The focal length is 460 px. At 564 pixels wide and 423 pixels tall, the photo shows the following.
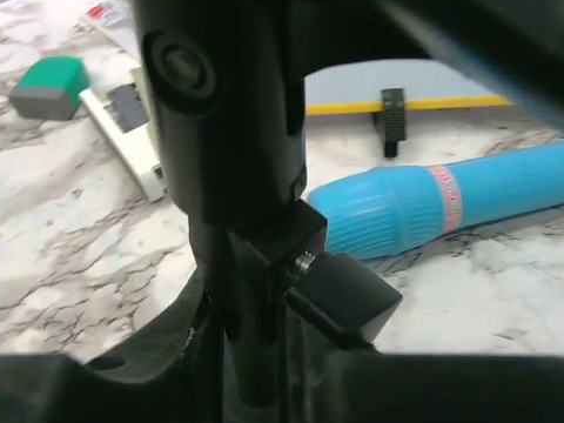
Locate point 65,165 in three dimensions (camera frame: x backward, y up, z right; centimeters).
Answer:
(-31.0, 3.2, -14.7)

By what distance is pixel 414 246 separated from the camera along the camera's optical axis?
0.761 ft

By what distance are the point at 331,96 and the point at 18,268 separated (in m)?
0.211

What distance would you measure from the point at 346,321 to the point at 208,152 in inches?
1.78

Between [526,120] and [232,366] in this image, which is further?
[526,120]

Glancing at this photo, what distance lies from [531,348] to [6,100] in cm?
39.4

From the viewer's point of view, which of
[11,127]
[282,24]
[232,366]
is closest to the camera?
[282,24]

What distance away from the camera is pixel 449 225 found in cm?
22.8

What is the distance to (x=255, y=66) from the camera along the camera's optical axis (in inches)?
2.69

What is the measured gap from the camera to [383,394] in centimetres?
3.3

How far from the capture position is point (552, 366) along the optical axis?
35mm

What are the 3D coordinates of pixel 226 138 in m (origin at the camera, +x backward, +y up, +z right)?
(-0.075, 0.012, -0.009)

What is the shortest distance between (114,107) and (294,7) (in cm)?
26.4

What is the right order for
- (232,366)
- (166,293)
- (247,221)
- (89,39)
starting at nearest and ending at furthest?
(247,221)
(232,366)
(166,293)
(89,39)

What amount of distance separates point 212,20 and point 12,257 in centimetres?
25.9

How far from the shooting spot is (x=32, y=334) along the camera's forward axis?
23.7 centimetres

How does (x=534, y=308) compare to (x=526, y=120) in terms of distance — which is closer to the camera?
(x=534, y=308)

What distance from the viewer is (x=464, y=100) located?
0.914 ft

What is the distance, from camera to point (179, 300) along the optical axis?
110 mm

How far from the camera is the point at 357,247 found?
220 mm

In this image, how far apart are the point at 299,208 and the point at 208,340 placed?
0.033 m

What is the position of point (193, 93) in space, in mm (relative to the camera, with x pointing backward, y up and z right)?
(-71, 18, -14)

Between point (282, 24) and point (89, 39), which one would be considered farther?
point (89, 39)
